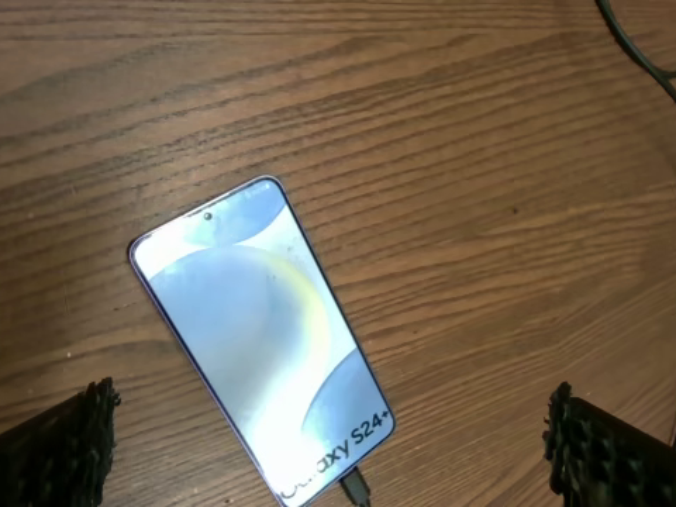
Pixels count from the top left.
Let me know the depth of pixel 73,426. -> 8.2 centimetres
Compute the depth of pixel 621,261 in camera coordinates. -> 35.2 centimetres
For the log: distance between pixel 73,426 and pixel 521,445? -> 30.9 centimetres
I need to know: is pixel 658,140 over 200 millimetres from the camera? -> Yep
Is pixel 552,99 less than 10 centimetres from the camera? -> Nope
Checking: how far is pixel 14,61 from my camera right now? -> 17.6 centimetres
